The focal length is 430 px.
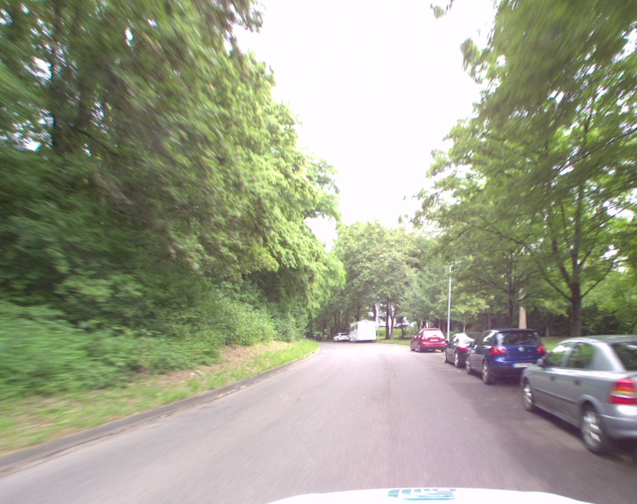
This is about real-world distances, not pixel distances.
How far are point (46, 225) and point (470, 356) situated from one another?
37.3ft

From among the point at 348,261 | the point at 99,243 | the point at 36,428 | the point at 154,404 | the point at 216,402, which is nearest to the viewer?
the point at 36,428

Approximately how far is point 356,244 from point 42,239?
4430cm

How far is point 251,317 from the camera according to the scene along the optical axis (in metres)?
24.0

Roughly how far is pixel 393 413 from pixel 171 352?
699 centimetres

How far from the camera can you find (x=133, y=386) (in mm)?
9523

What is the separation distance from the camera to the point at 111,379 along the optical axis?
9243 millimetres

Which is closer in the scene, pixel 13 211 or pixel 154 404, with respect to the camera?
pixel 154 404

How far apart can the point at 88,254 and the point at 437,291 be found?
30.7 m

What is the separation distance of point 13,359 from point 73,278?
3672 mm

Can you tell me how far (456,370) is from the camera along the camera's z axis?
1419 centimetres

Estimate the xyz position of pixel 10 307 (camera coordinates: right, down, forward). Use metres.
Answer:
(-5.94, 1.22, 10.14)

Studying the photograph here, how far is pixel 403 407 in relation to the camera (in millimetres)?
7767

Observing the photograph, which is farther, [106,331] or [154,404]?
[106,331]

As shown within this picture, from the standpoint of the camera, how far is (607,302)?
831 inches

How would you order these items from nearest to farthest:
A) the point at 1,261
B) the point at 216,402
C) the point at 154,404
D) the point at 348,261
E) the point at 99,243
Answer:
the point at 154,404, the point at 216,402, the point at 1,261, the point at 99,243, the point at 348,261

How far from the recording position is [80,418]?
686 cm

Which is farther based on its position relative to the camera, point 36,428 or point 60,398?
point 60,398

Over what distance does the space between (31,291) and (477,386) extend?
416 inches

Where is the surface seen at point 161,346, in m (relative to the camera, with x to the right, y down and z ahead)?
(-4.02, 2.56, 12.40)

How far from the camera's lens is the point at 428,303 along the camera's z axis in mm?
37215

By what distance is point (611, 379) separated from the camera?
407cm

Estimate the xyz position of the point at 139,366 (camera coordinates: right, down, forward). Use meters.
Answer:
(-3.94, 2.64, 10.67)
